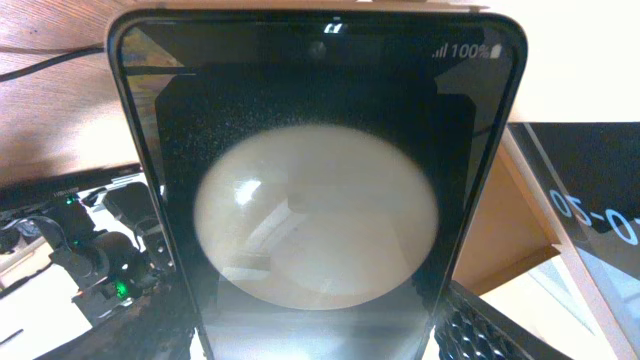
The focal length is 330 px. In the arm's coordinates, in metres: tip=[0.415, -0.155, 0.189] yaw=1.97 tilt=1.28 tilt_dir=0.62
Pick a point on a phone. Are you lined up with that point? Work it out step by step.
Phone: pixel (320, 200)
Where the gripper would land, going straight down: (316, 295)
Offset right in the picture ≈ 0.019 m
Offset up in the picture ≈ 0.021 m
Picture right, in the arm's axes = (cos(yaw), sin(yaw)) = (cos(1.97), sin(1.97)) = (-0.389, 0.921)
Picture up, in the arm's axes = (-sin(yaw), cos(yaw)) = (-0.921, -0.389)
Move = offset right × picture right + offset up × picture up = 0.019 × (-0.389, 0.921) + 0.021 × (-0.921, -0.389) = (-0.027, 0.009) m
Goal = tip + move = (0.415, -0.155) + (-0.027, 0.009) = (0.388, -0.146) m
Distance to move = √((-0.027)² + 0.009²) = 0.028 m
Lined up (within 0.02 m)? 0.028 ≥ 0.02, so no
